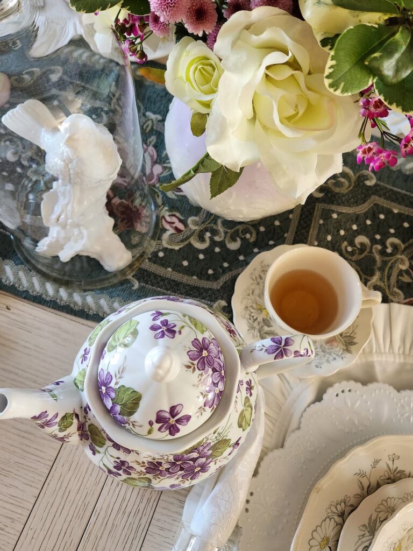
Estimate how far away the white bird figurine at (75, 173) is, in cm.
49.9
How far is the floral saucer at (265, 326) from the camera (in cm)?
59.6
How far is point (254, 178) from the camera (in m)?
0.511
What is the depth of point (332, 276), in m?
0.590
